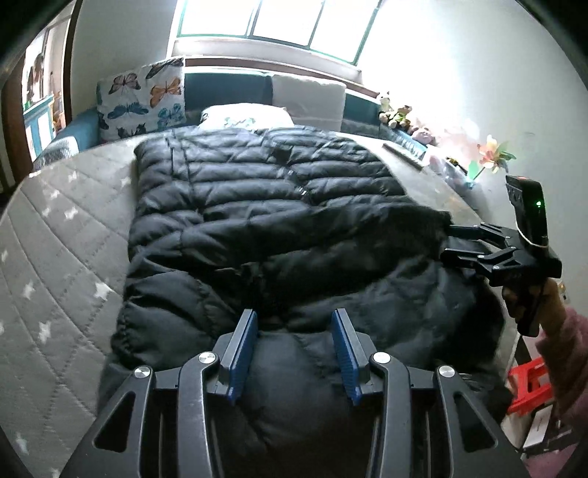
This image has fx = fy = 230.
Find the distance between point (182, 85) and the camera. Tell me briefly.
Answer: Looking through the camera, point (182, 85) is about 97.8cm away.
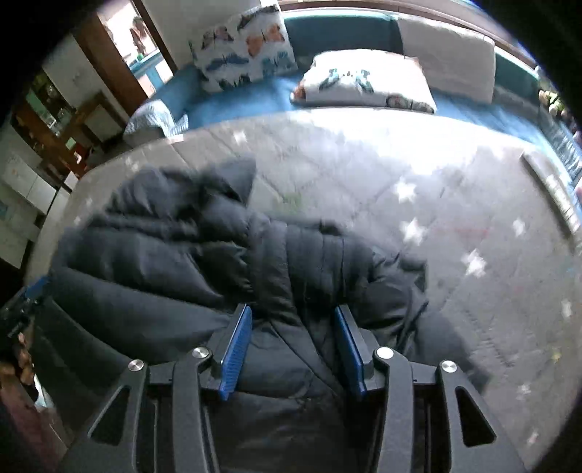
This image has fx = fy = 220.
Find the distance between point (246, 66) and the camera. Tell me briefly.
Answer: Looking through the camera, point (246, 66) is about 93.0cm away.
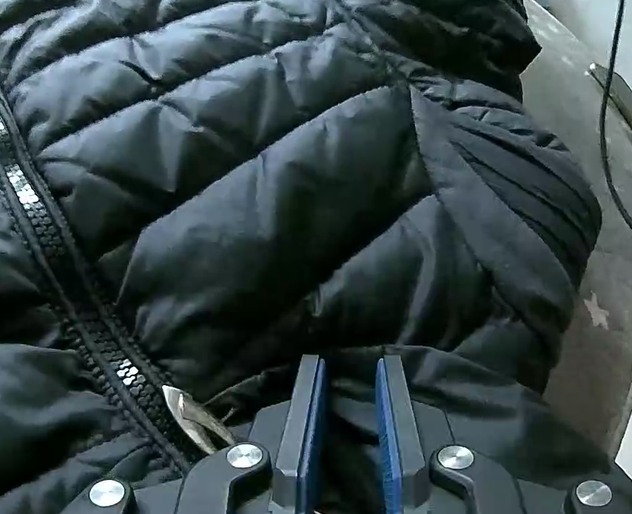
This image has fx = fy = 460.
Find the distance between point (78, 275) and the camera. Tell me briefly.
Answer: Looking through the camera, point (78, 275) is about 12.1cm away.
